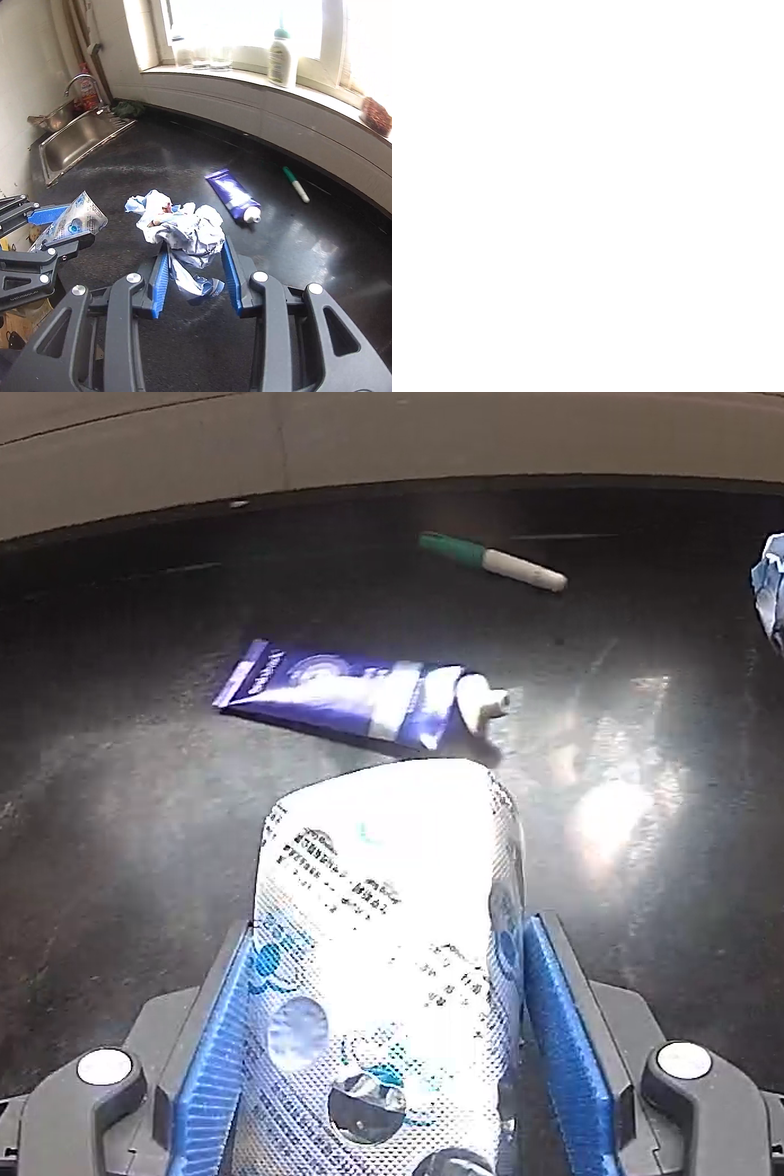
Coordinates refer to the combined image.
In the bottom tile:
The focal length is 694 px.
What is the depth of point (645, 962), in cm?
26.8
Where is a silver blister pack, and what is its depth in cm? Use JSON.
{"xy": [377, 1111], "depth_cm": 8.9}
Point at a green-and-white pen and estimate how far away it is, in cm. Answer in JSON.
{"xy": [490, 558], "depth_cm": 41.9}
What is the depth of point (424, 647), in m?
0.387
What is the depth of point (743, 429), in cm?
40.3
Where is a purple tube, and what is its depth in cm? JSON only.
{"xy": [356, 699], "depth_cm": 35.0}
